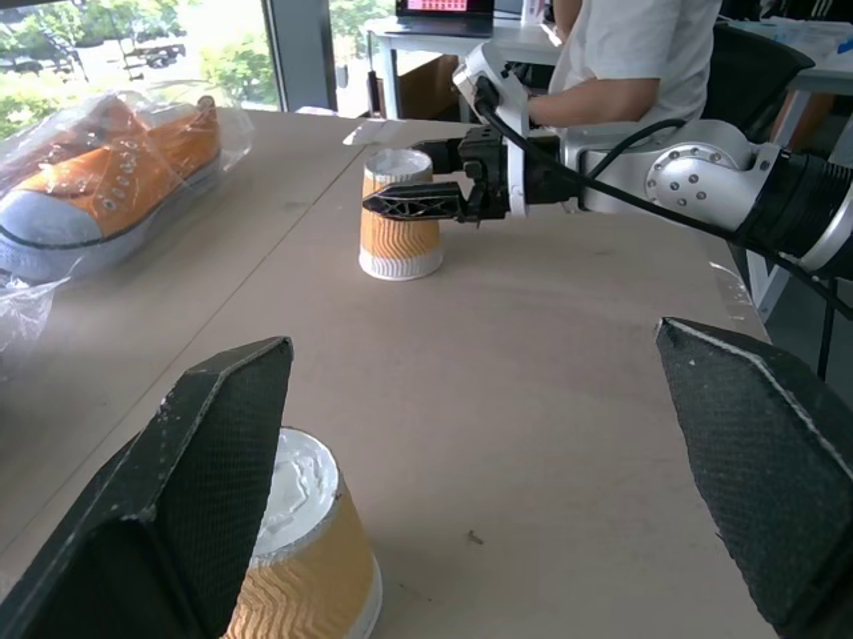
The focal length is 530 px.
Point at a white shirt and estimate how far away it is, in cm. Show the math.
Pixel: (620, 39)
Opposite edges: (566, 43), (708, 65)
Size in pixels = √((708 − 566)² + (65 − 43)²) = 144 px
Real size ≈ 24.7 cm
Depth = focal length × real size ÷ size in pixels = 530 × 24.7 ÷ 144 = 90.9 cm
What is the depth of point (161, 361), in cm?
34.7
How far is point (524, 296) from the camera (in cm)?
41.4
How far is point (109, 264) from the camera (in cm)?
42.1
